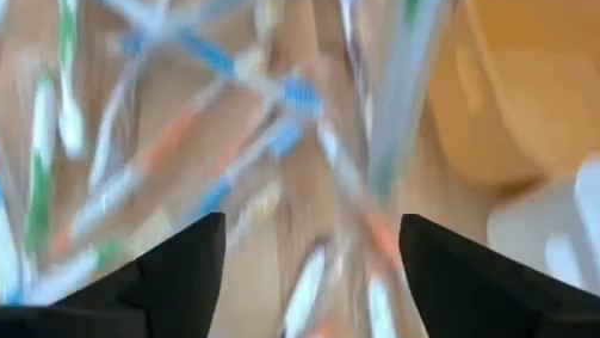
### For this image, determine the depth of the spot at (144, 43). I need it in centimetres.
It's roughly 23.4 centimeters from the lens.

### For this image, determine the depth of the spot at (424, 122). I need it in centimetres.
It's roughly 30.4 centimeters from the lens.

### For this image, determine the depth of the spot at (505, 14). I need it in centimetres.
It's roughly 30.0 centimeters from the lens.

